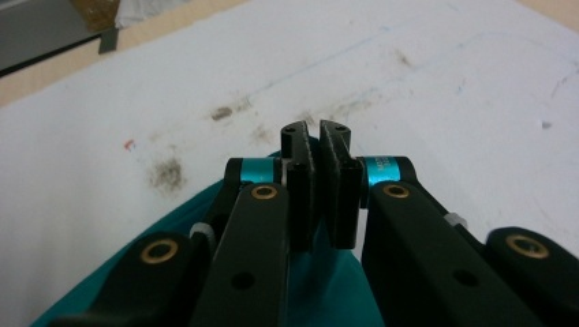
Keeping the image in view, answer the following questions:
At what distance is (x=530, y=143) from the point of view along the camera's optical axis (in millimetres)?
192

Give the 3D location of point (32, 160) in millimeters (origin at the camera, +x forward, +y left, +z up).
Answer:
(246, 214, 2)

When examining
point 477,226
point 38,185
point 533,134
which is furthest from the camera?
point 38,185

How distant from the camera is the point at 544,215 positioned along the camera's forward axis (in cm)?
16.8

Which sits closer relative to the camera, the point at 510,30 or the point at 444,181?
the point at 444,181

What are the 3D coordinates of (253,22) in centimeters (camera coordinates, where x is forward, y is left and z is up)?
(30.6, 3.7, 14.6)

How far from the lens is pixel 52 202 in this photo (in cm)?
22.0

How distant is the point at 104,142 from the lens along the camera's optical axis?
245 millimetres

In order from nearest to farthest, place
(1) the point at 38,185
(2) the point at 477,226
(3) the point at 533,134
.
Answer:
(2) the point at 477,226 < (3) the point at 533,134 < (1) the point at 38,185

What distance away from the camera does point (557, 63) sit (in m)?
0.22

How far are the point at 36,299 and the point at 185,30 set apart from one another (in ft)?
0.87

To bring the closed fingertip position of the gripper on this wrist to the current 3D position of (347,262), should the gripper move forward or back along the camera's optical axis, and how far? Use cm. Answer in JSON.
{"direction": "forward", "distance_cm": 3.6}

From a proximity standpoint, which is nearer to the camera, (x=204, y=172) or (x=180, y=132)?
(x=204, y=172)

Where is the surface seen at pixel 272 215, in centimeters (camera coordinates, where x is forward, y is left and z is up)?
(6.7, 0.4, -1.2)

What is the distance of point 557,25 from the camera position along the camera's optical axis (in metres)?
0.24

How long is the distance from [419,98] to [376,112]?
0.04m

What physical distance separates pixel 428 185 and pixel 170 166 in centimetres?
18.1

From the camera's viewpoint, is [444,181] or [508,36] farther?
[508,36]

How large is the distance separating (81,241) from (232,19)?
24.8 cm

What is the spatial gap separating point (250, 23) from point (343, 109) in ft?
0.50

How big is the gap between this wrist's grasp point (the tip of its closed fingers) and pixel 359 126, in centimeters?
11.9

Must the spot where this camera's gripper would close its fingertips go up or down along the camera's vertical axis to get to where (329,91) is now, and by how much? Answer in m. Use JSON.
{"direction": "up", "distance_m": 0.064}

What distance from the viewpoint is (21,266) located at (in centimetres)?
19.6

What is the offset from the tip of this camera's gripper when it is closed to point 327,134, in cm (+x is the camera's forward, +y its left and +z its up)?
(0.2, -0.6, 1.8)

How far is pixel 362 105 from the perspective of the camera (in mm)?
228

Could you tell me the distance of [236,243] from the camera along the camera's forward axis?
59 millimetres

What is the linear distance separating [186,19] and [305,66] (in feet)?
0.53
